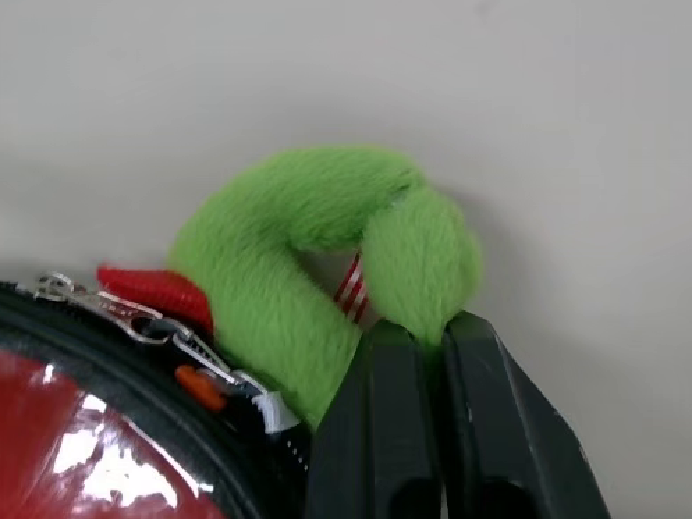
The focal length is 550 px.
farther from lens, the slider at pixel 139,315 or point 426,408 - the slider at pixel 139,315
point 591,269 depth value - 11.0 centimetres
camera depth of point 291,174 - 9.7 centimetres
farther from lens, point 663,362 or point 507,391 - point 663,362
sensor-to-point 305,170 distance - 9.7 centimetres
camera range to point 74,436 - 10.0 centimetres
